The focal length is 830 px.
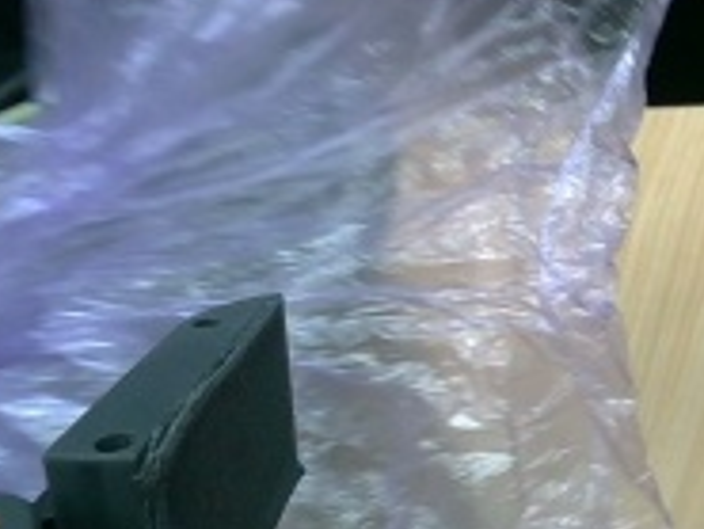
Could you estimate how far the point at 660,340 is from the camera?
37.5cm

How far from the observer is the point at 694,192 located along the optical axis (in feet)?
1.457

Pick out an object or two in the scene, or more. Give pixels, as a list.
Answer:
- bag (272, 169)

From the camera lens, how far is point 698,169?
458 millimetres

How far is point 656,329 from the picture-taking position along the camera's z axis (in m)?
0.382

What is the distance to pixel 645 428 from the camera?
1.125 ft

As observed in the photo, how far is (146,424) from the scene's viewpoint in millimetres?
76

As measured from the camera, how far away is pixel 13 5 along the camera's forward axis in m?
2.255

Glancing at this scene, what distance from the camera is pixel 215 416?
0.083 metres
